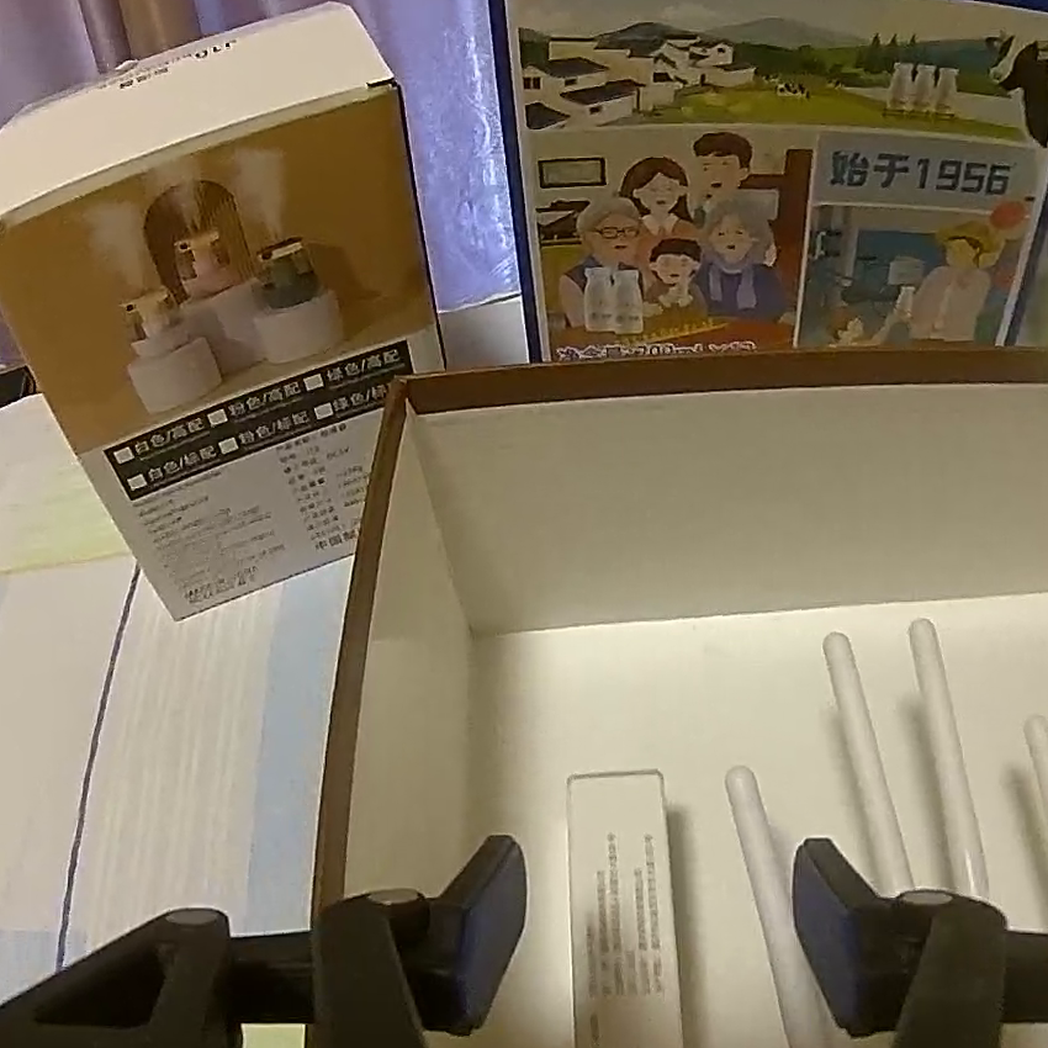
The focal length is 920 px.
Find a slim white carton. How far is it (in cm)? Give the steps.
Position in the image: (623, 937)
Edge pixels: (571, 943), (674, 936)
Size in the image = sqrt((674 - 571)**2 + (943 - 936)**2) = 103 px
Actual size ~ 2.6 cm
Depth = focal length * actual size / size in the image = 920 * 2.6 / 103 = 23.2 cm
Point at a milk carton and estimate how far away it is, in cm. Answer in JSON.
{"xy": [793, 99], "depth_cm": 29.9}
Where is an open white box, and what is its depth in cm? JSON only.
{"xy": [879, 493], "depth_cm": 28.2}
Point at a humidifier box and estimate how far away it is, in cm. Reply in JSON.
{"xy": [215, 306], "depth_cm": 24.4}
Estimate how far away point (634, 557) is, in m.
0.300
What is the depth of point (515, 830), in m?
0.285
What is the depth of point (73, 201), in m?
0.196
